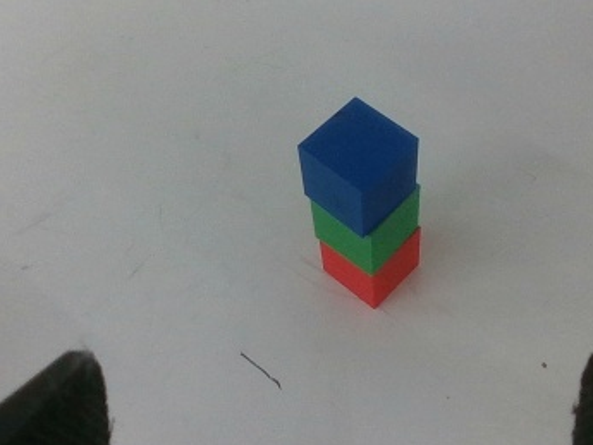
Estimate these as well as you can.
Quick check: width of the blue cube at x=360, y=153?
0.067 m
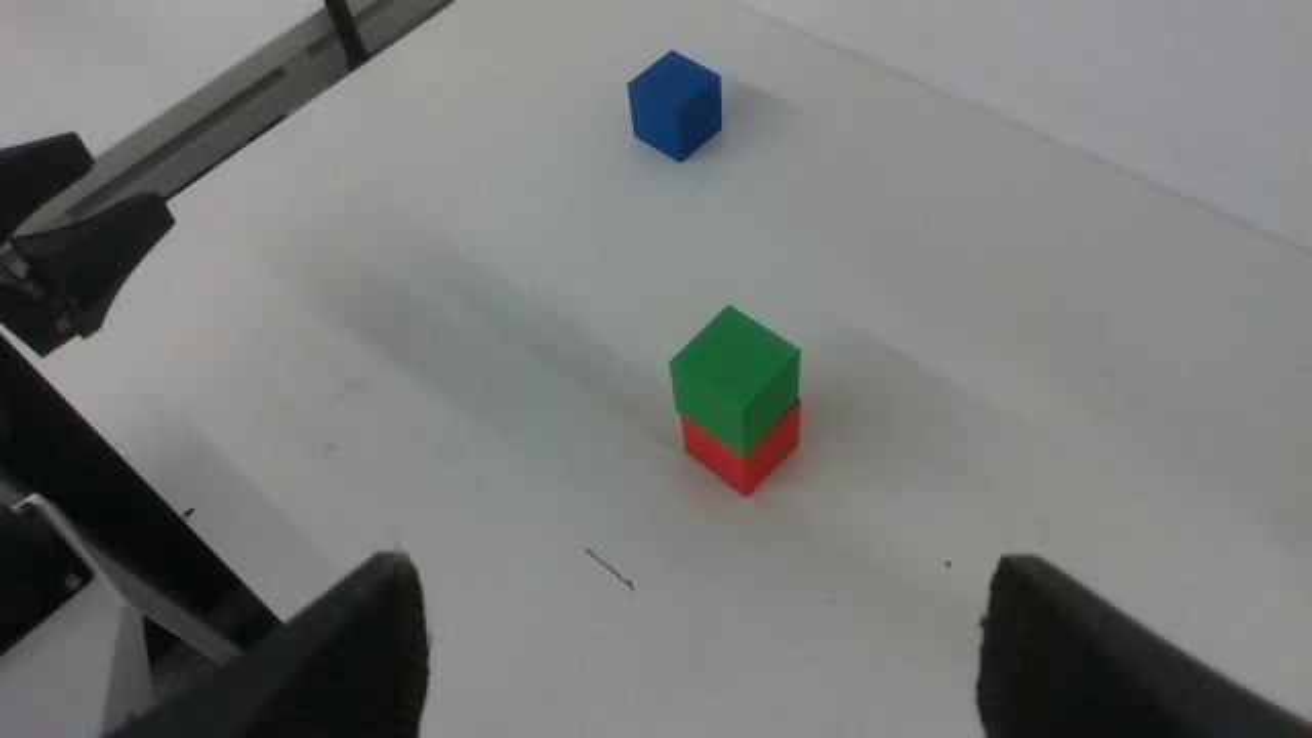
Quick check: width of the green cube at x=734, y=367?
0.064 m
